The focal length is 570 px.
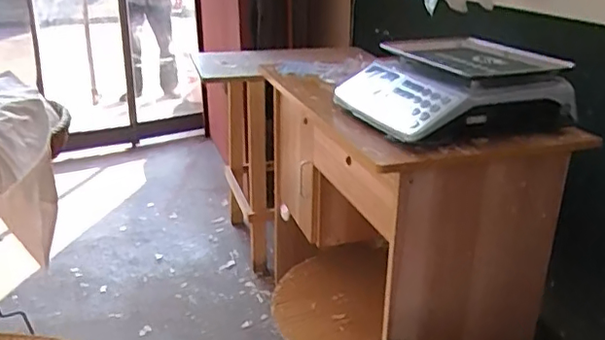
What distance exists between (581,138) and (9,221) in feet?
3.929

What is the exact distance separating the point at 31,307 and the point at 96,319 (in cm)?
22.4

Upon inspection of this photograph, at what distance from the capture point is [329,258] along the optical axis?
5.252 feet

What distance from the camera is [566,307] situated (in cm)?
132.7

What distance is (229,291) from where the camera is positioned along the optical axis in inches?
71.68

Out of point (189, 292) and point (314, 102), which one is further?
point (189, 292)

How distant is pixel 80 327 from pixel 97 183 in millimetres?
987

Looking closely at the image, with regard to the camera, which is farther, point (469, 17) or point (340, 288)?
point (340, 288)

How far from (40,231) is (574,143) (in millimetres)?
1138

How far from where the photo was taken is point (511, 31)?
122.8 cm

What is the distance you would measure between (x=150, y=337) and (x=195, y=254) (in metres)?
0.432

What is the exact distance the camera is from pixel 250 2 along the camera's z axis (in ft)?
6.182

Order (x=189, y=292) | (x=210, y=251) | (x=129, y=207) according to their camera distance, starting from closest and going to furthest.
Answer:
(x=189, y=292) < (x=210, y=251) < (x=129, y=207)

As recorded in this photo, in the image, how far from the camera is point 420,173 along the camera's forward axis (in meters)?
0.904

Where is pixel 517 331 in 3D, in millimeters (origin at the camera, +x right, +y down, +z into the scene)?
(432, 325, 1142)

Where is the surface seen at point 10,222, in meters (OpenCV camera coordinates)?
(-0.667, 0.121, 1.299)

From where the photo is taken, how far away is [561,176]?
1.010m

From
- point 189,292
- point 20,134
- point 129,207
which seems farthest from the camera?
point 129,207

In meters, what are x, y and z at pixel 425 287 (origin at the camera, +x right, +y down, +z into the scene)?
(0.224, 0.213, 1.037)

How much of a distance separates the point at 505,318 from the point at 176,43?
6.628ft

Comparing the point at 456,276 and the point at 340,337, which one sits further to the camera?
the point at 340,337

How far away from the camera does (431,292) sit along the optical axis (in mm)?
1045

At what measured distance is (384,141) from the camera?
954mm
